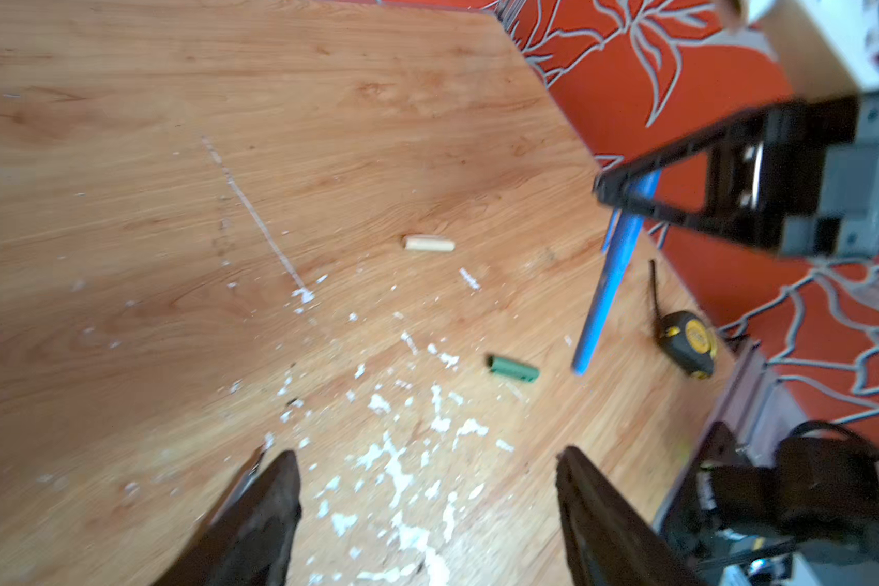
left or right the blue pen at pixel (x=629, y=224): right
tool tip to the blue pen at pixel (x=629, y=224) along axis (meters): 0.141
